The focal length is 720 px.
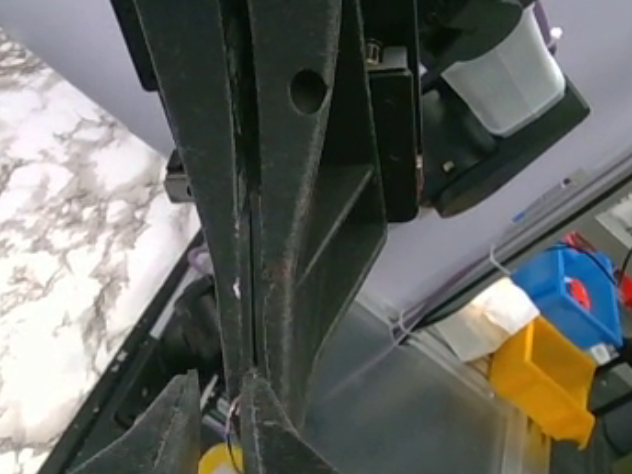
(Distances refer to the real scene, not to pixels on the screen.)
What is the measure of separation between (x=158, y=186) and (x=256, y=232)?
748 mm

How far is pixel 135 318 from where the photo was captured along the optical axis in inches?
29.70

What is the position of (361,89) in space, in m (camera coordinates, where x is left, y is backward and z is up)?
(-0.011, -0.186, 0.037)

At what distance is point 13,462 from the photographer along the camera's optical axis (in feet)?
1.936

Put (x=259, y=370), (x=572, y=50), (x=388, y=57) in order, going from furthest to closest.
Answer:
1. (x=572, y=50)
2. (x=388, y=57)
3. (x=259, y=370)

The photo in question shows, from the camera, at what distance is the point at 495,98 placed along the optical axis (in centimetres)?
45.1

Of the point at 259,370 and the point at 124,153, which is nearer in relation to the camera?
the point at 259,370

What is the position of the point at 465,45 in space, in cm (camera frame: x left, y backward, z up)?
(-5.9, -30.0, 7.6)

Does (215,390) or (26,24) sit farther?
(26,24)

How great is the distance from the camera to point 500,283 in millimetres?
1090

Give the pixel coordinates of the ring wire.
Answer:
(236,410)

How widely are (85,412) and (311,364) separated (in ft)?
1.773

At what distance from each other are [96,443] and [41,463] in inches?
2.28

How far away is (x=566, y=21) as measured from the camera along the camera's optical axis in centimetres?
75.1

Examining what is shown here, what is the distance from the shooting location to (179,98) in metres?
0.168

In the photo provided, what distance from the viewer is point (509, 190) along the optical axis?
0.874 m

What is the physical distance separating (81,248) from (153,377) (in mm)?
163

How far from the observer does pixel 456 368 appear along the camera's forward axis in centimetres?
104.9
